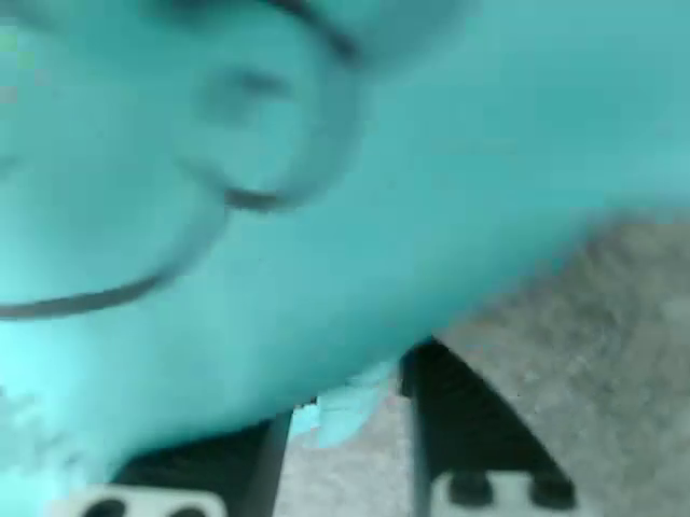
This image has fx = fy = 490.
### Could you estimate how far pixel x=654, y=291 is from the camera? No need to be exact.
Approx. 13 cm

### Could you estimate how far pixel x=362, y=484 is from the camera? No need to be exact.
Approx. 15 cm

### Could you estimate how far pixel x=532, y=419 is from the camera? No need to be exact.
Approx. 15 cm

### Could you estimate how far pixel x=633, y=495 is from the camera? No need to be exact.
Approx. 16 cm

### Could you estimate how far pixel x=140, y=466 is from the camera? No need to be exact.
Approx. 8 cm

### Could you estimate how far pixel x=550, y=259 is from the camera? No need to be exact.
Approx. 12 cm

